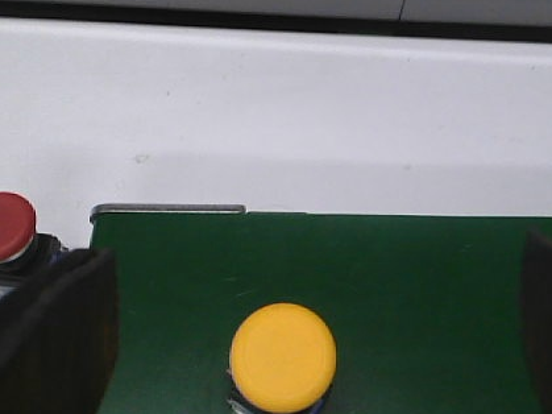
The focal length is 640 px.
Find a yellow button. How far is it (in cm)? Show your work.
Pixel: (283, 344)
Endpoints: (282, 303), (282, 413)
Size in the image = 413 - 303 = 110 px
Real size ~ 3.8 cm
Depth = focal length * real size / size in the image = 640 * 3.8 / 110 = 22.1 cm
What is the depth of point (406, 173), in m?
0.44
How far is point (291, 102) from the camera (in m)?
0.47
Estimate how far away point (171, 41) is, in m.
0.49
